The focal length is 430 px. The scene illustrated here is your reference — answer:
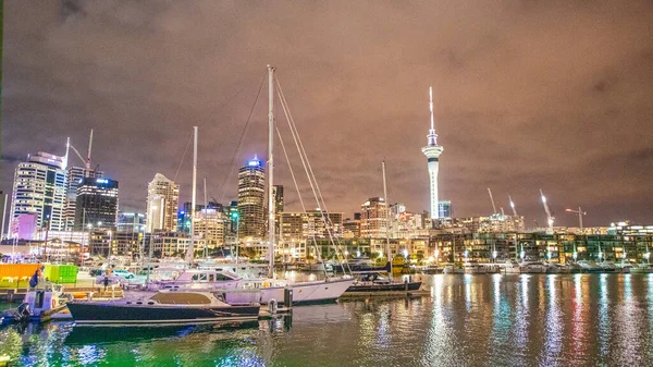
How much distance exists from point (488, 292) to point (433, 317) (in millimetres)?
29937

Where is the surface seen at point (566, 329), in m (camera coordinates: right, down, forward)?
(18.18, 11.05, 32.31)

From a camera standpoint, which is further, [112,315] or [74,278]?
[74,278]

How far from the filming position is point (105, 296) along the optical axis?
118 feet

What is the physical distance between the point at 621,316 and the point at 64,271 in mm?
58194

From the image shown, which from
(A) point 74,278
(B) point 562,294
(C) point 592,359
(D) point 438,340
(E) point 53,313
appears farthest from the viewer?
(B) point 562,294

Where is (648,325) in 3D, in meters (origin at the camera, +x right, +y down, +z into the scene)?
(25.90, 11.39, 34.34)

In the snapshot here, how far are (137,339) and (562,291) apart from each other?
6162cm

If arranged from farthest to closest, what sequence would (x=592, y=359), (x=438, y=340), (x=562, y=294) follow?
(x=562, y=294)
(x=438, y=340)
(x=592, y=359)

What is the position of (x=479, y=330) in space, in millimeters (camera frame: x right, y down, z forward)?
(11422, 10975, 31859)

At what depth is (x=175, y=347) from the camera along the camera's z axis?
2591cm

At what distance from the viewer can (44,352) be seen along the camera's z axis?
2439 centimetres

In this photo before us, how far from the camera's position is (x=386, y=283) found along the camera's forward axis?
184 feet

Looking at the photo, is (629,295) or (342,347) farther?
(629,295)

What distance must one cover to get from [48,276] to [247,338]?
105 feet

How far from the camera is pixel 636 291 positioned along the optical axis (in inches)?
2584

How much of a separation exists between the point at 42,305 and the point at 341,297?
30343 millimetres

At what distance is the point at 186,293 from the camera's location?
32531 mm

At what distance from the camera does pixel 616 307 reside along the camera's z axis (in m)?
45.1

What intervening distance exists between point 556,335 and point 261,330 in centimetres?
2087

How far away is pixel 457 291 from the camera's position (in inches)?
2613

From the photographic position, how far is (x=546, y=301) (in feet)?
169

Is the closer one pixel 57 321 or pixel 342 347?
pixel 342 347
